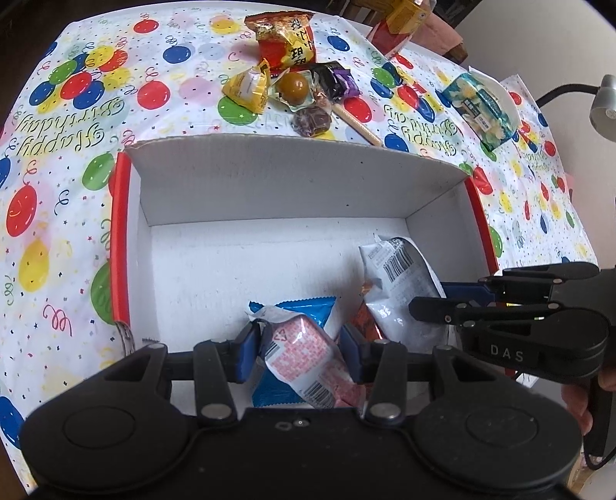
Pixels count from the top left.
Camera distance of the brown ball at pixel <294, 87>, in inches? 11.5
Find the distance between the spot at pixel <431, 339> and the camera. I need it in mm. 194
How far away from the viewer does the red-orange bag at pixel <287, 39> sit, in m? 0.278
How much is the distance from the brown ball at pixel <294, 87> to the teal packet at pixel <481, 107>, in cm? 38.6
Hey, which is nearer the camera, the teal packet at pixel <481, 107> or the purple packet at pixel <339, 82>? purple packet
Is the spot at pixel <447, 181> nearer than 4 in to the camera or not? No.
